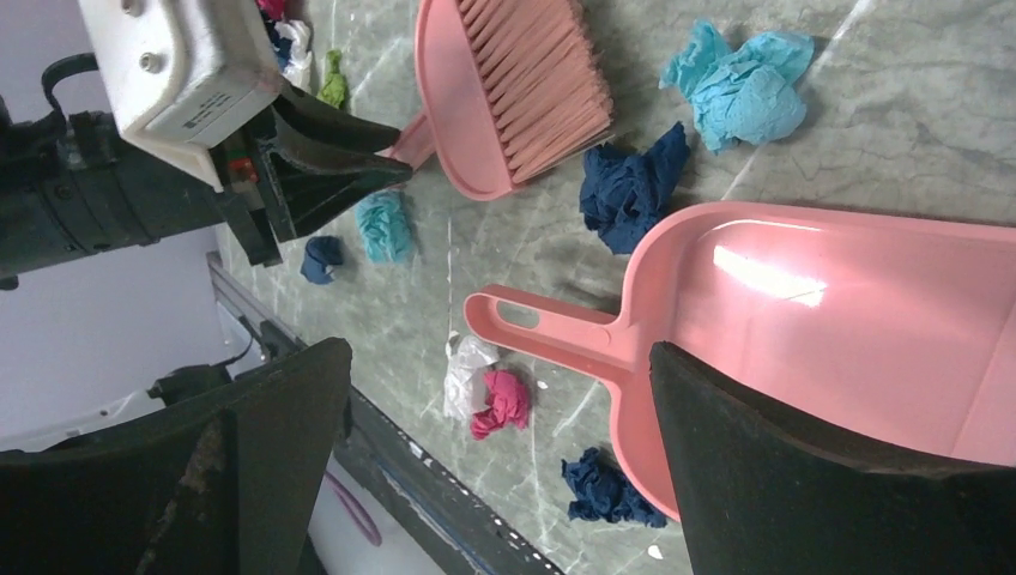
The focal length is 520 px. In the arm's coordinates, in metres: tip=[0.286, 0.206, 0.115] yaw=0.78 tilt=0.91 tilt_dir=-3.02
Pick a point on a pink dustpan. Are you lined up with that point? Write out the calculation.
Pink dustpan: at (845, 308)
Where the gripper would land if it went straight down: (644, 284)
Error right in the image ~ 0.061 m
Error up in the image ~ 0.000 m
Image right, in the arm's axes = (cos(yaw), sin(yaw)) = (cos(0.78), sin(0.78)) = (0.711, 0.703)
Image up, in the arm's axes = (-sin(yaw), cos(yaw)) = (-0.703, 0.711)
Move = error right * image right + error up * image up = 0.061 * (0.711, 0.703) + 0.000 * (-0.703, 0.711) = (0.043, 0.043) m
New position = tip + move = (0.286, 0.206) + (0.043, 0.043) = (0.329, 0.249) m
Length of the move = sqrt(0.043**2 + 0.043**2) = 0.061 m
Lined up (within 0.02 m)? 0.061 >= 0.02, so no
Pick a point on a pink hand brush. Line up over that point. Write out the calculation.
Pink hand brush: at (516, 113)
Where the gripper would land if it went straight down: (644, 284)
Error right in the image ~ -0.087 m
Error up in the image ~ 0.059 m
Image right, in the arm's axes = (cos(yaw), sin(yaw)) = (cos(0.78), sin(0.78)) = (0.711, 0.703)
Image up, in the arm's axes = (-sin(yaw), cos(yaw)) = (-0.703, 0.711)
Move = error right * image right + error up * image up = -0.087 * (0.711, 0.703) + 0.059 * (-0.703, 0.711) = (-0.103, -0.019) m
New position = tip + move = (0.286, 0.206) + (-0.103, -0.019) = (0.183, 0.187) m
Length of the move = sqrt((-0.103)**2 + (-0.019)**2) = 0.105 m
Lined up to begin with (within 0.02 m)? 0.105 >= 0.02, so no
